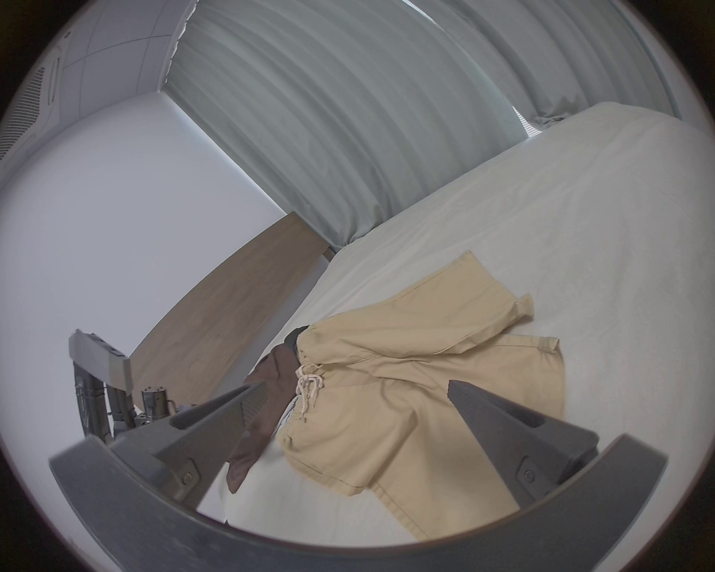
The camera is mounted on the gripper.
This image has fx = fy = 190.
Please report how much more distance separates the camera from the spot at pixel (x=249, y=343) than from the spot at pixel (x=341, y=321). Estimated 0.388 metres.
Please report how much more distance separates the camera from the spot at pixel (x=259, y=203) than from the spot at pixel (x=298, y=313). Estimated 0.344 metres.
Please report how much more distance separates the camera from the spot at pixel (x=406, y=365) than from the spot at pixel (x=429, y=421). Estimated 0.068 metres.
What distance separates the spot at pixel (x=300, y=121) from the camera? It's 0.923 metres away.
